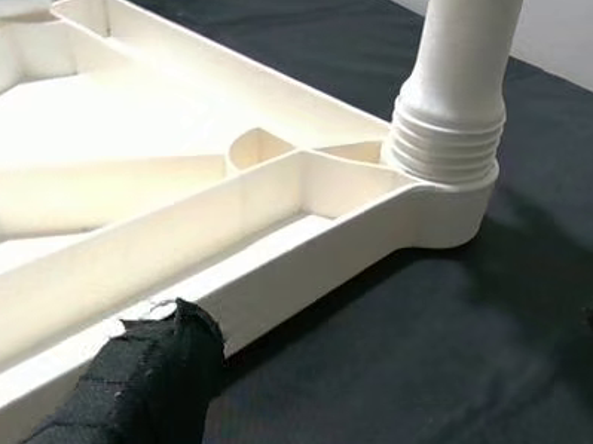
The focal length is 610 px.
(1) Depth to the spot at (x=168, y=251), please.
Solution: 25 centimetres.
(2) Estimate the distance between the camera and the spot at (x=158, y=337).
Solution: 8 centimetres.
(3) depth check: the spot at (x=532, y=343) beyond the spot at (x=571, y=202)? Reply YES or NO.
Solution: NO.
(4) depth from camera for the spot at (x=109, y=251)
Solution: 24 centimetres.
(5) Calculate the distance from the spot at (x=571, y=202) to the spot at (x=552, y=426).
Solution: 17 centimetres.
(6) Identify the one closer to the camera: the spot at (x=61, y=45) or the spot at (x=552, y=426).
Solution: The spot at (x=552, y=426).
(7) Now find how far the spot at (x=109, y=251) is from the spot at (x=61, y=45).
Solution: 24 centimetres.
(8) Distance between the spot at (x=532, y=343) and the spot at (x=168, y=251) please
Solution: 16 centimetres.
